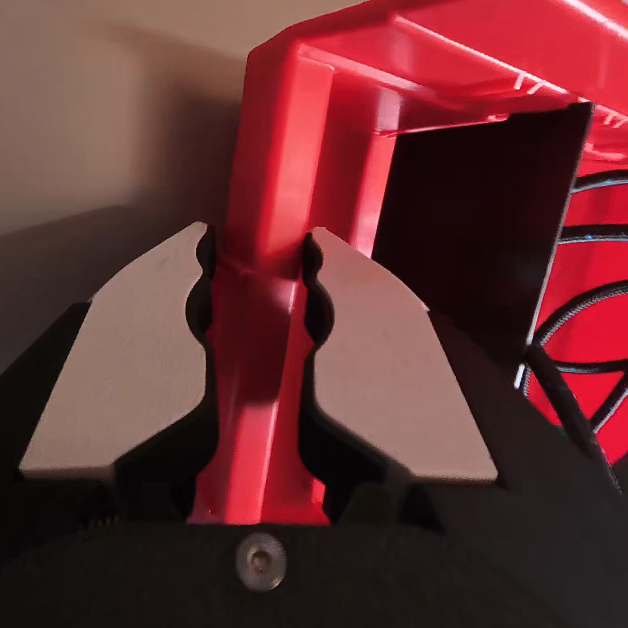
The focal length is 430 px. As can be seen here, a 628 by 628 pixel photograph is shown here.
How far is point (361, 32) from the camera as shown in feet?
0.291

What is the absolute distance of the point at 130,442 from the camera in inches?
2.58

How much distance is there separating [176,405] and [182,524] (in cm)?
2.1

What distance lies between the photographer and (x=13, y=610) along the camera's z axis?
0.150ft

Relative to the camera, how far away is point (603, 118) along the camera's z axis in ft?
0.453

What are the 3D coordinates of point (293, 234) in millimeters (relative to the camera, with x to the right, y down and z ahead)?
(-7, -23, 118)

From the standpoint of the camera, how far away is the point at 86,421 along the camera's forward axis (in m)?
0.068

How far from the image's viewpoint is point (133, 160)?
0.135m

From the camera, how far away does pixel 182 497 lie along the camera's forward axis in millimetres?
184

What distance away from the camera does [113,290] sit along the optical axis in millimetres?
92

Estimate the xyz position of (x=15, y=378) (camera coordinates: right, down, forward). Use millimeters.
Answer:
(-53, 11, 72)

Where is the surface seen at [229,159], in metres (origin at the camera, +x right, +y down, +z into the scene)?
(-0.033, -0.059, 0.154)

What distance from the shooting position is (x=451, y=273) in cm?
16.2

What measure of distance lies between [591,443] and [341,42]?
0.116 m
